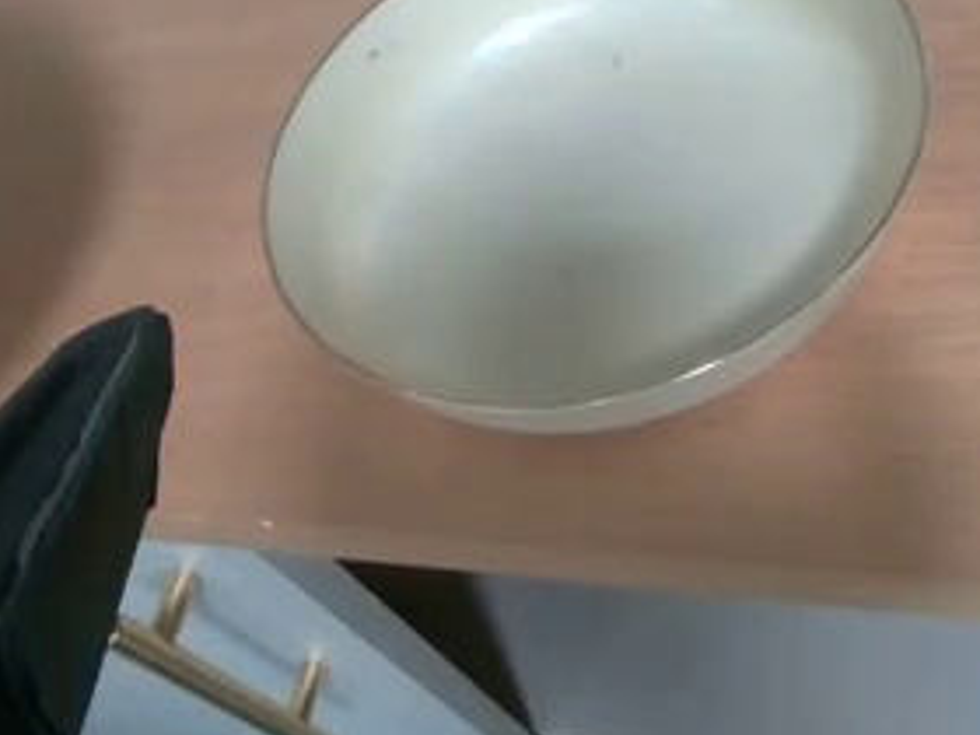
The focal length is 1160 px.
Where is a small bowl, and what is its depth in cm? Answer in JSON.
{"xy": [603, 138], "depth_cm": 28.8}
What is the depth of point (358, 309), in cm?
26.9
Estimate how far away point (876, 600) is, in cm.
20.6
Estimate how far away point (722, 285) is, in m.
0.255
